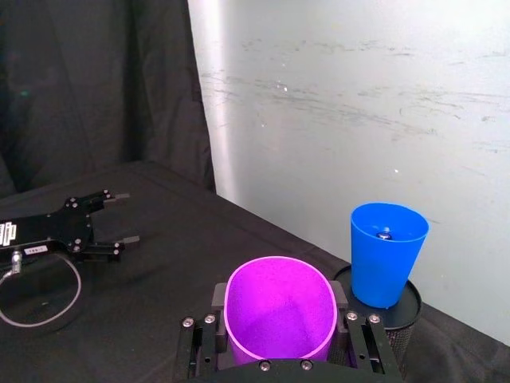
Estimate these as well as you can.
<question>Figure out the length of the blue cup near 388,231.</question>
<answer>3.7 inches</answer>
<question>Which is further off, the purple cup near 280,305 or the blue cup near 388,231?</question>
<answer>The blue cup</answer>
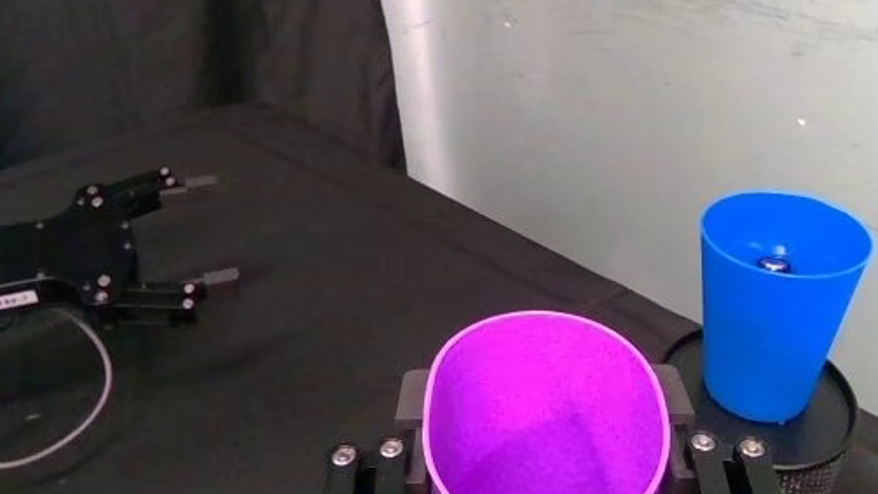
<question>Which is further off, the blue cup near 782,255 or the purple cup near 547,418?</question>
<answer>The blue cup</answer>
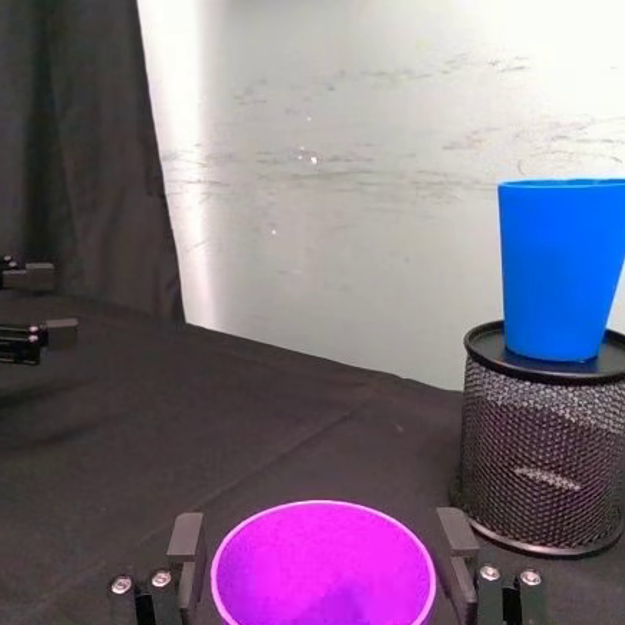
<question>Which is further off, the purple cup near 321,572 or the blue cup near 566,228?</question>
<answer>The blue cup</answer>
